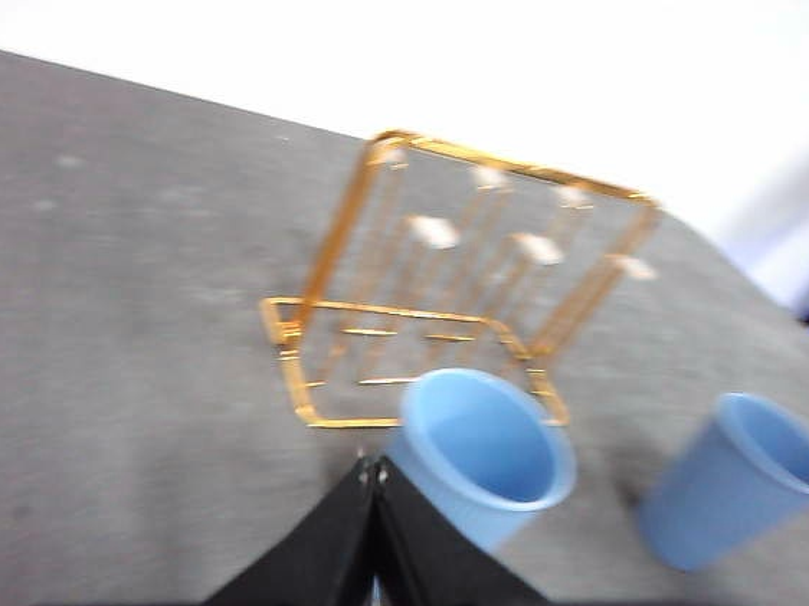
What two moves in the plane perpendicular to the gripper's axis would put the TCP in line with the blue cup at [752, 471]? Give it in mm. 225 millimetres to the right, then 135 millimetres down
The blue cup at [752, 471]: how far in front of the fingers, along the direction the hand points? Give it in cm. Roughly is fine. Approximately 23 centimetres
